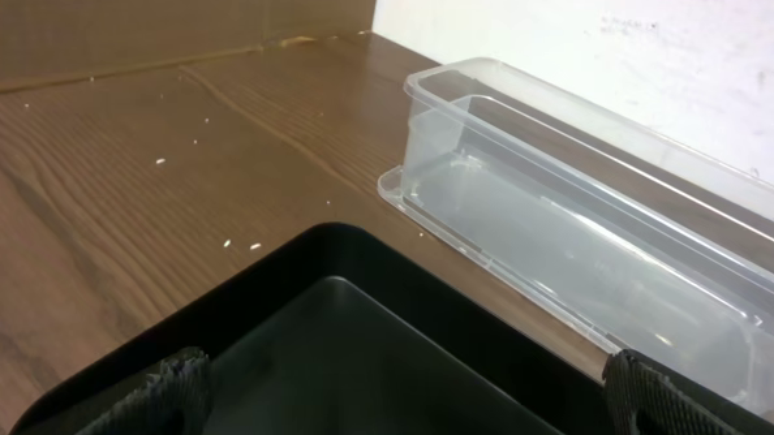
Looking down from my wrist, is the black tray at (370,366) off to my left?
Yes.

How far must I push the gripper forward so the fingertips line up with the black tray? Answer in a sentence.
The remaining forward travel before the fingers are even with the black tray is 10.8 centimeters.

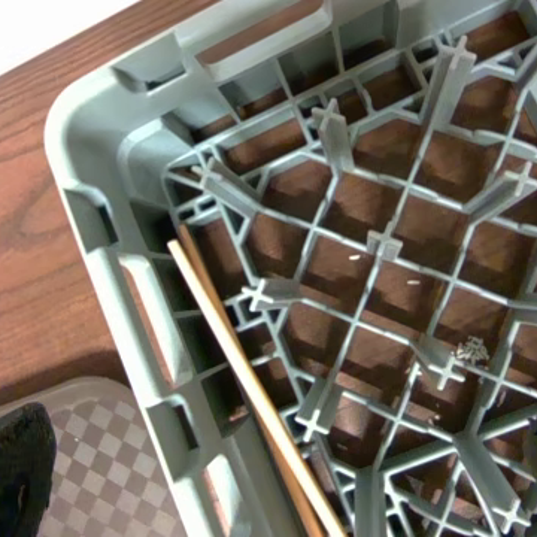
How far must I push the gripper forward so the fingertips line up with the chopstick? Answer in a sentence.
The remaining forward travel before the fingers are even with the chopstick is 9.3 centimeters.

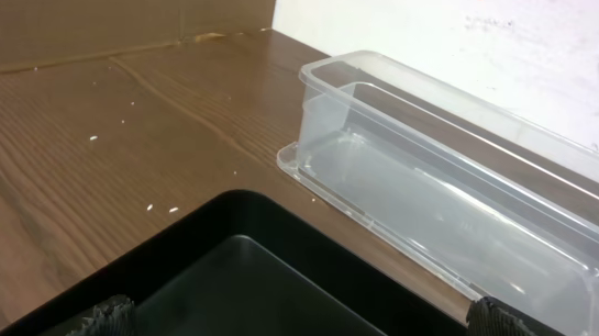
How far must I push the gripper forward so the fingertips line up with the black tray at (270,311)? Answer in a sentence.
The remaining forward travel before the fingers are even with the black tray is 10.8 centimeters.

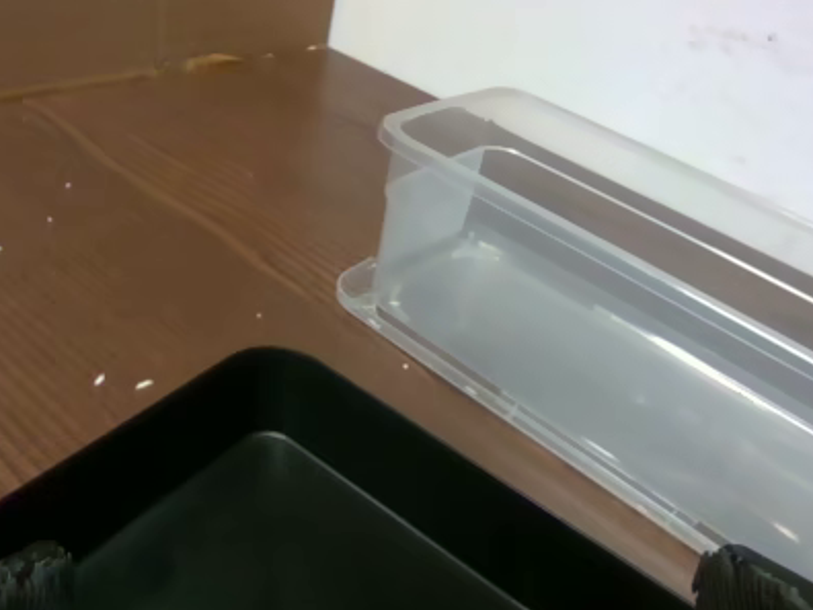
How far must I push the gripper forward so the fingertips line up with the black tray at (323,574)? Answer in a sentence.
The remaining forward travel before the fingers are even with the black tray is 10.7 centimeters.

